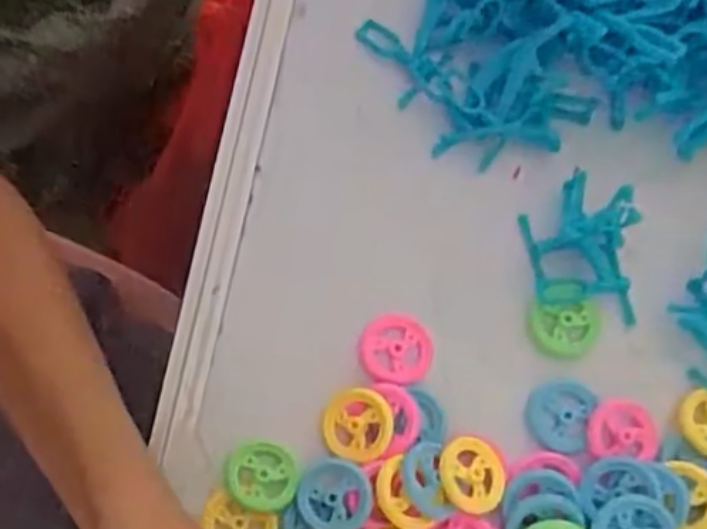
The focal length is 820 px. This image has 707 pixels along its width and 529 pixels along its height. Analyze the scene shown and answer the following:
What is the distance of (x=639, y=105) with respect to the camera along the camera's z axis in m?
0.372

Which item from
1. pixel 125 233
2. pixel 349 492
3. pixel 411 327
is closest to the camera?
pixel 349 492

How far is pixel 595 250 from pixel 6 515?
0.282 metres

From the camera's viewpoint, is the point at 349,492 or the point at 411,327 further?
the point at 411,327

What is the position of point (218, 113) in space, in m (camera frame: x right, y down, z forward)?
(-0.107, -0.114, 0.647)

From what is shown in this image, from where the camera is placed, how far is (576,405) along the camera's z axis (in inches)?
13.24

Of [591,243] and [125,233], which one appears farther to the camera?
[125,233]

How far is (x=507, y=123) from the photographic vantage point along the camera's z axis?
367 millimetres

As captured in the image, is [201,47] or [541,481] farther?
[201,47]

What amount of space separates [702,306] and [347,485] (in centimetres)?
16.3

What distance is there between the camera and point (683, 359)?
345mm

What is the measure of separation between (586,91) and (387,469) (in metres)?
0.182

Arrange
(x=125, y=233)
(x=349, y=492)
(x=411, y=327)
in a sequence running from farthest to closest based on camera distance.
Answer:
(x=125, y=233) → (x=411, y=327) → (x=349, y=492)

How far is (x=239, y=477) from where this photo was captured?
316mm

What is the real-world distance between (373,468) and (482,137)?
151 mm

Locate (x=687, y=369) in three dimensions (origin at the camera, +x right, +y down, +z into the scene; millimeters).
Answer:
(134, 44, 344)

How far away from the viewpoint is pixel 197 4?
64.7 cm

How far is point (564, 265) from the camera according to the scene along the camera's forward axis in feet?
1.162

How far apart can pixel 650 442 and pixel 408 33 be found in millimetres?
205

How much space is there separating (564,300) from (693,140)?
0.296 feet

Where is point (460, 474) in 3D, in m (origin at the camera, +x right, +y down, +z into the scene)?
(0.041, 0.082, 0.314)

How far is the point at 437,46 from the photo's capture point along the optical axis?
0.381 meters

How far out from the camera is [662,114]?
0.372 m
